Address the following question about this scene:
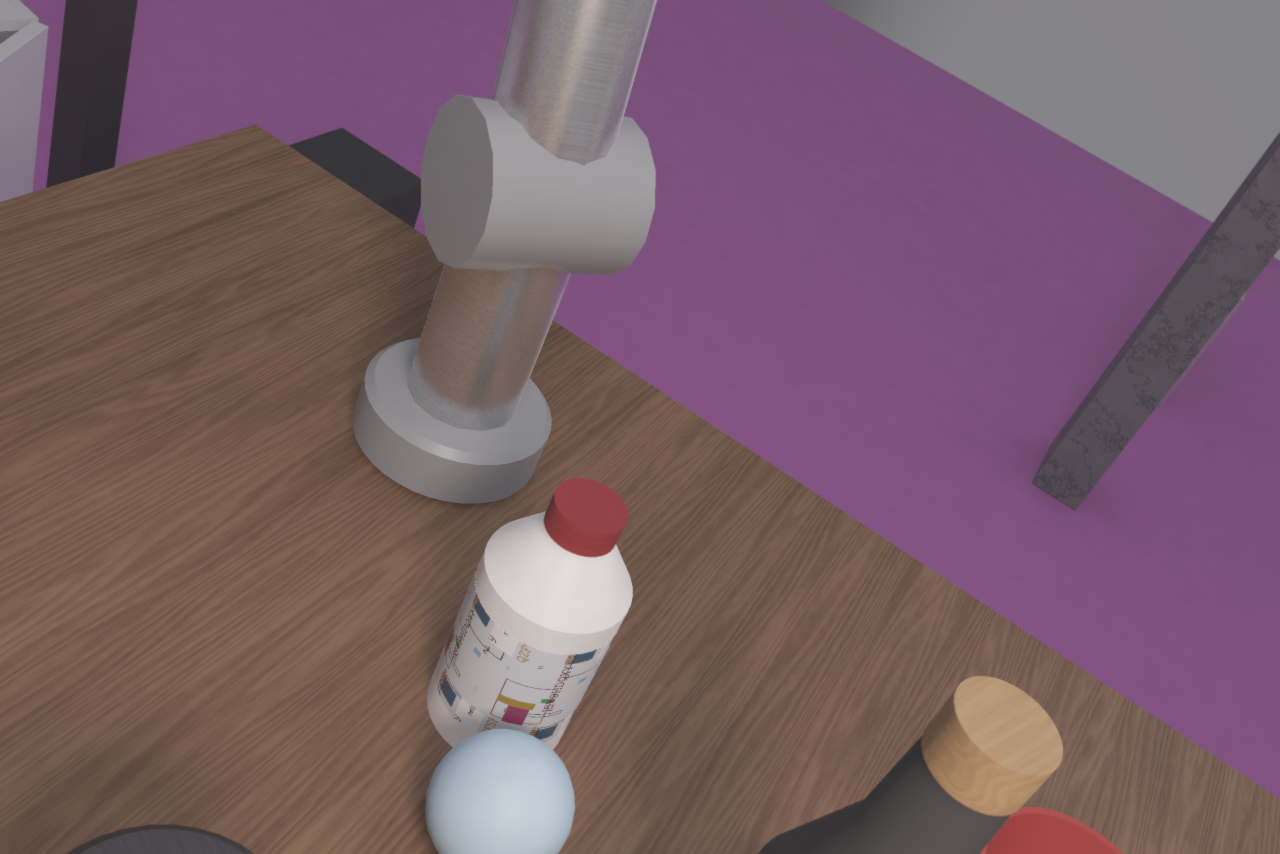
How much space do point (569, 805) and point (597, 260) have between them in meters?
0.245

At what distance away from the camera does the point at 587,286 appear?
2661 millimetres

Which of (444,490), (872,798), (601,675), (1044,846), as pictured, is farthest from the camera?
(444,490)

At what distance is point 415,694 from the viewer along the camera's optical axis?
0.554 meters

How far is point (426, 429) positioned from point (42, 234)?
9.83 inches

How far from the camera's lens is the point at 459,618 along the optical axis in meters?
0.526

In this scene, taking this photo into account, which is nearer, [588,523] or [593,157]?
[588,523]

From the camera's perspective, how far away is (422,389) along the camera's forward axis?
64.1 cm

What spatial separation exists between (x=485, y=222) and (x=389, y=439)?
13.9 cm

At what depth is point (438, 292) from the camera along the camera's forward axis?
0.620 m

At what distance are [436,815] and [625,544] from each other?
22.8 cm

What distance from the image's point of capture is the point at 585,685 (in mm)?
529

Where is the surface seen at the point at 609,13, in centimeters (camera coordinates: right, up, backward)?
(-1.3, 17.0, -53.1)

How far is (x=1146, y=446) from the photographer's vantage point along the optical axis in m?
3.025

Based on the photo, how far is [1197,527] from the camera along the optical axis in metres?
2.820

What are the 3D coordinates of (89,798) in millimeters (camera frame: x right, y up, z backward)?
(-199, -134, -467)

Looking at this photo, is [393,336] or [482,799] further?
[393,336]
